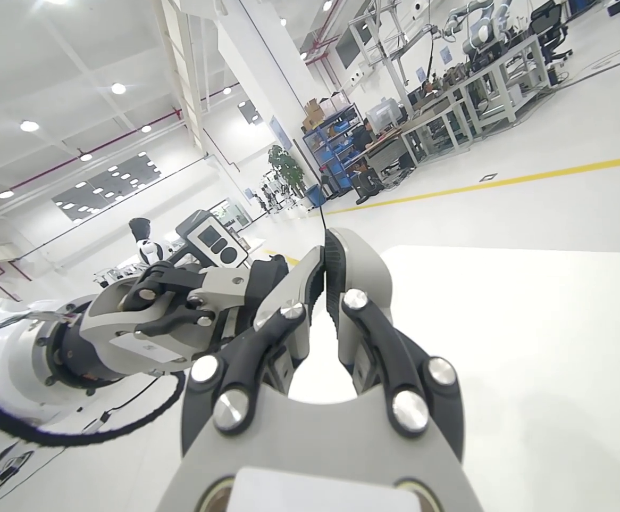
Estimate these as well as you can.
Q: what is distance of point <267, 65> to the camera
[A] 16.3 m
[B] 8.5 m
[C] 4.5 m
[D] 31.1 m
A: C
Q: what is distance of point <450, 88> to the camera
[A] 3.1 m
[B] 12.9 m
[C] 6.4 m
A: A
Q: what is distance of point <560, 337> to the camera
[A] 0.6 m
[B] 0.3 m
[C] 1.1 m
[D] 0.1 m
A: B
Q: what is distance of point <471, 194> to the camera
[A] 8.2 m
[B] 4.2 m
[C] 16.0 m
[D] 2.1 m
A: D
Q: what is distance of point <360, 196> to the camera
[A] 8.5 m
[B] 4.4 m
[C] 16.6 m
A: B
Q: what is distance of point <77, 473> to the camera
[A] 2.1 m
[B] 1.3 m
A: A
